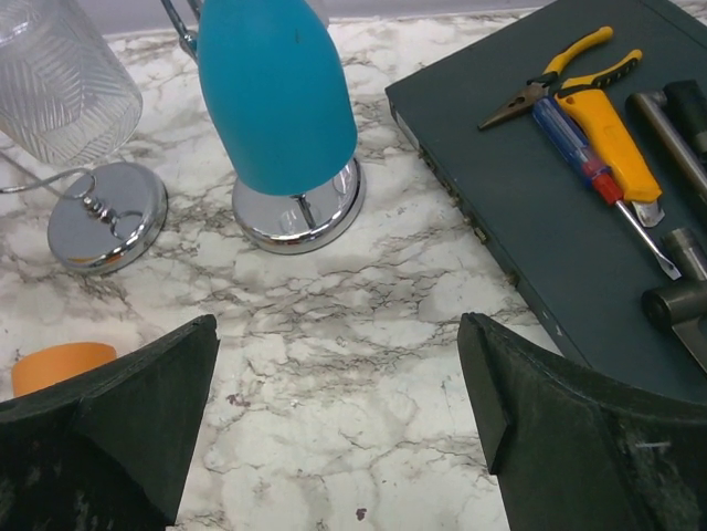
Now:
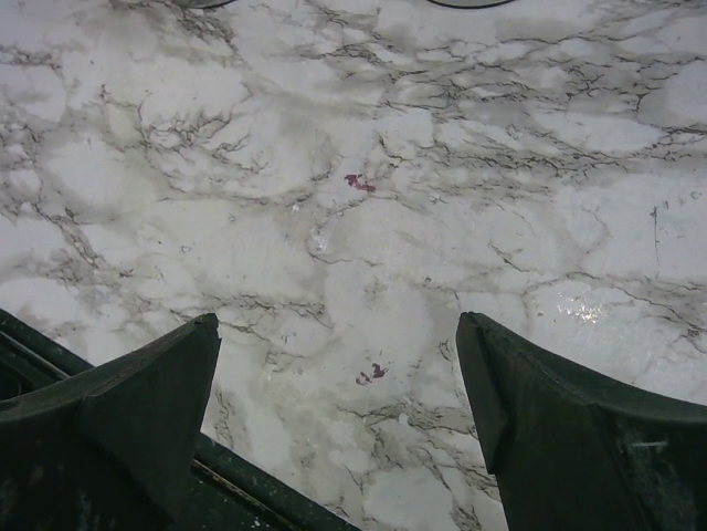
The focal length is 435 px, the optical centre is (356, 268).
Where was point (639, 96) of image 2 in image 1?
[417, 303]
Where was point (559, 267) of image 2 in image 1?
[390, 440]
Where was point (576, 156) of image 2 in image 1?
[385, 353]
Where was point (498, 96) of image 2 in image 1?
[327, 316]
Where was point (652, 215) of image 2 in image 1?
[442, 387]
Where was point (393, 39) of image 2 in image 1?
[248, 283]
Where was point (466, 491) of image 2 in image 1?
out of view
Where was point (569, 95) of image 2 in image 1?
[373, 308]
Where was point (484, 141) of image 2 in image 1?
[322, 351]
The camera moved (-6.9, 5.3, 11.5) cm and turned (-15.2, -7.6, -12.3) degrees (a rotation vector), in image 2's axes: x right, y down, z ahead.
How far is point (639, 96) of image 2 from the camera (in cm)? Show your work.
In image 1: (417, 303)
Lens distortion: small
With the camera's turn undone = (417, 303) rotated by (15.2, 7.6, 12.3) degrees = (481, 206)
Disparity in x = 481 - 639 = -158 px
Pixels from centre = 481 - 356 = 125 px
Depth = (focal length × move right - pixels from centre × move ahead) / disparity = (435 × (-6.9) - 125 × 11.5) / (-158) = (-3001.5 - 1437.5) / (-158) = -4439 / (-158) = 28.1 cm
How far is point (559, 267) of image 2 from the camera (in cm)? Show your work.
In image 1: (390, 440)
Lens distortion: small
With the camera's turn undone = (390, 440) rotated by (15.2, 7.6, 12.3) degrees = (421, 328)
Disparity in x = 421 - 559 = -138 px
Pixels from centre = 421 - 356 = 65 px
Depth = (focal length × move right - pixels from centre × move ahead) / disparity = (435 × (-6.9) - 65 × 11.5) / (-138) = (-3001.5 - 747.5) / (-138) = -3749 / (-138) = 27.2 cm
